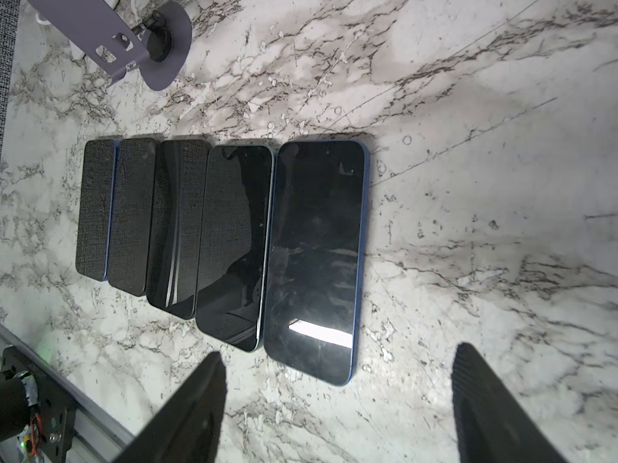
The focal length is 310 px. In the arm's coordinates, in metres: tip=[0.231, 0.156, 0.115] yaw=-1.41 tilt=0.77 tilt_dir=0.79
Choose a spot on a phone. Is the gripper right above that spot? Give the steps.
Phone: at (319, 203)
Where the gripper would land: (403, 306)
Offset right in the image ≈ -0.051 m
Offset up in the image ≈ 0.060 m
Image right, in the arm's axes = (cos(yaw), sin(yaw)) = (cos(-1.41), sin(-1.41)) = (0.160, -0.987)
Image up, in the arm's axes = (-sin(yaw), cos(yaw)) = (0.987, 0.160)
Move = offset right × image right + offset up × image up = -0.051 × (0.160, -0.987) + 0.060 × (0.987, 0.160) = (0.051, 0.060) m
Target = tip + move = (0.231, 0.156) + (0.051, 0.060) = (0.282, 0.216) m
Length of the move = √(0.051² + 0.060²) = 0.079 m
Lined up (within 0.02 m)? 0.079 ≥ 0.02, so no
